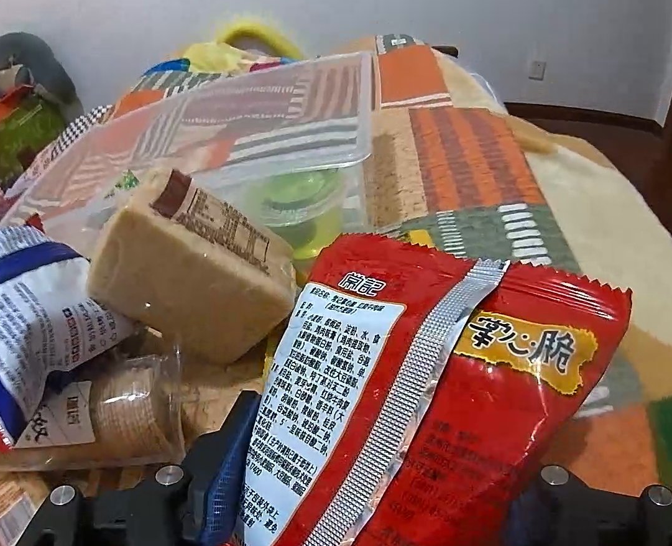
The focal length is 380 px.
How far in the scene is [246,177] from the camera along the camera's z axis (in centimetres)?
14.0

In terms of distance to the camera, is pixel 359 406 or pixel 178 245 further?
pixel 178 245

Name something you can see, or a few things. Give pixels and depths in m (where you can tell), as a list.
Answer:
- green cup (308, 206): 0.153 m
- red snack bag (432, 380): 0.078 m
- beige block pack (196, 293): 0.128 m
- blue-white-red bag (9, 318)
- clear box (270, 137)

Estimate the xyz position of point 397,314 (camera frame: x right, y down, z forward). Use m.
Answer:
(0.015, 0.010, 0.094)

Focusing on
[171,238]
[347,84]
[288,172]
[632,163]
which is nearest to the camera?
[171,238]

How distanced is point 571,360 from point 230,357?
127mm

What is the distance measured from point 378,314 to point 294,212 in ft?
0.246

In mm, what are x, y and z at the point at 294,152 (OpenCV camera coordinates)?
(-31, -90, 274)

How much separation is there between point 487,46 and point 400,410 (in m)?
1.744

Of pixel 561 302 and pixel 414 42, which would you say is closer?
pixel 561 302

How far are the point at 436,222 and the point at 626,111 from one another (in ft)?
6.999

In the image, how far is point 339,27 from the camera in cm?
132.2

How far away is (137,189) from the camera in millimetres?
113

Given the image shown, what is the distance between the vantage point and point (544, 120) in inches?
60.29

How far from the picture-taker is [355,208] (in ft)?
0.505

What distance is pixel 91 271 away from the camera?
0.122 m

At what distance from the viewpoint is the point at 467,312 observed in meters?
0.084

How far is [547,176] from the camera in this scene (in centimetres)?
21.1
